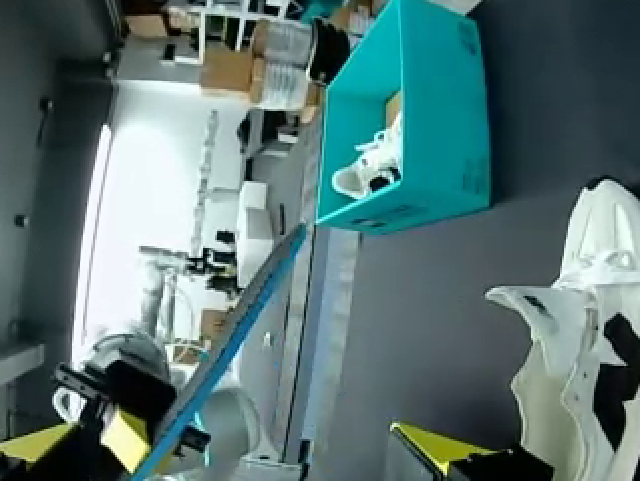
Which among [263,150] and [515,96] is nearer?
[515,96]

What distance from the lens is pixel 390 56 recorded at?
0.69 meters

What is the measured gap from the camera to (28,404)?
3.99 metres

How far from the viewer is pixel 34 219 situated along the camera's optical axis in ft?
13.76

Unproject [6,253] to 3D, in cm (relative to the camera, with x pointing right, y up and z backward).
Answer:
(-342.2, -7.3, -367.6)

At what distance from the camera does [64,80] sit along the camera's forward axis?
4.37 metres

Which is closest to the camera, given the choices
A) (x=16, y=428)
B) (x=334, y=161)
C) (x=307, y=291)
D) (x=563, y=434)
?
(x=563, y=434)

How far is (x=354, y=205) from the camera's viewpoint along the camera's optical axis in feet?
2.09

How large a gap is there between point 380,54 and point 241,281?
5.685ft

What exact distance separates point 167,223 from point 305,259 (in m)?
3.59

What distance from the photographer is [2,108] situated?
3152 millimetres

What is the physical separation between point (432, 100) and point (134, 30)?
508.8 cm

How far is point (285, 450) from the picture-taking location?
130.8 cm

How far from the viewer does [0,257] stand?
353.8 cm

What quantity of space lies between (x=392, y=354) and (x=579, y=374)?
1.644 ft

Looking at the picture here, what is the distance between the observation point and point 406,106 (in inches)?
19.38

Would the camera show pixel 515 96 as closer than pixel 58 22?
Yes

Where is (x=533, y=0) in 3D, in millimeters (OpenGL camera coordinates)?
(294, 312, -430)

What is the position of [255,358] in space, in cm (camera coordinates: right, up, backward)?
(-33.8, -63.5, -216.3)

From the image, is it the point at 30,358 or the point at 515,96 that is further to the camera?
the point at 30,358

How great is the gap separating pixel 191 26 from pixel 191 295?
315.1 centimetres

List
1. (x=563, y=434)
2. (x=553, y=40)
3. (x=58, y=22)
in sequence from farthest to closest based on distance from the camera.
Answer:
(x=58, y=22) → (x=553, y=40) → (x=563, y=434)

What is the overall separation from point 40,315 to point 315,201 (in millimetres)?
4405
